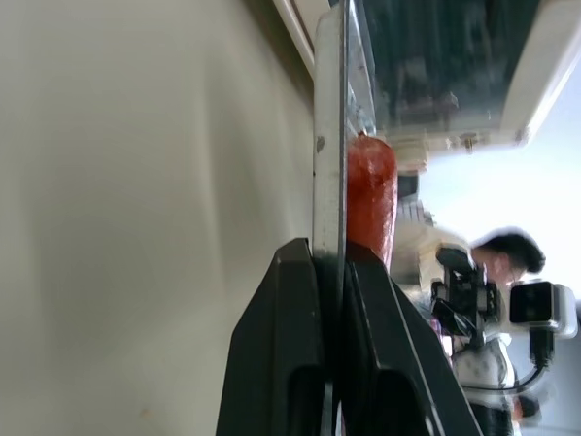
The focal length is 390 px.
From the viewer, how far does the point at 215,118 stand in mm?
182

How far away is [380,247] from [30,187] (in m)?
0.10

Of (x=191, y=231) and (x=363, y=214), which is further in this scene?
(x=191, y=231)

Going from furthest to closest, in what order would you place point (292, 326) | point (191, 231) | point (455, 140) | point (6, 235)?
point (455, 140)
point (191, 231)
point (6, 235)
point (292, 326)

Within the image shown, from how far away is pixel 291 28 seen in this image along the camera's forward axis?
9.31 inches

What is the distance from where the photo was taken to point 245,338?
0.210 feet

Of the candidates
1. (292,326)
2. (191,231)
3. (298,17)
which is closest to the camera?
(292,326)

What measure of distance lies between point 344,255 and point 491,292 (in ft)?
1.20

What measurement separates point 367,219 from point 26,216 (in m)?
0.09

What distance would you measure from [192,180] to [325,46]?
10.0 centimetres

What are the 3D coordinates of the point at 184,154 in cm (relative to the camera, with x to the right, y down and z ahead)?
(-4.5, -2.7, 16.3)

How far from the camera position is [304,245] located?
7.9 centimetres

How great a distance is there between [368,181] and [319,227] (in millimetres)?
36

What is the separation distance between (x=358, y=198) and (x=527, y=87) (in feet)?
0.79

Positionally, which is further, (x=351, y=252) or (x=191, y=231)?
(x=191, y=231)

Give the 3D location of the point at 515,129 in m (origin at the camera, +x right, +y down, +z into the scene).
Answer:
(0.191, -0.075, 0.323)

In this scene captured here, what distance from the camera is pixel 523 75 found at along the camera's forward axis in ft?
0.85

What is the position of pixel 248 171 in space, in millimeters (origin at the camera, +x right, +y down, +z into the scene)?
(-23, -25, 206)

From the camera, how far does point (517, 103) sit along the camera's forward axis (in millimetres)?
293

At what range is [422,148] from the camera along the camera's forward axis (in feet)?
1.24

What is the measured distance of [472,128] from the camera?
337 millimetres

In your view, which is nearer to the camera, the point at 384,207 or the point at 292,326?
the point at 292,326

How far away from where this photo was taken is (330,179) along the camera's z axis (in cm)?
7.6
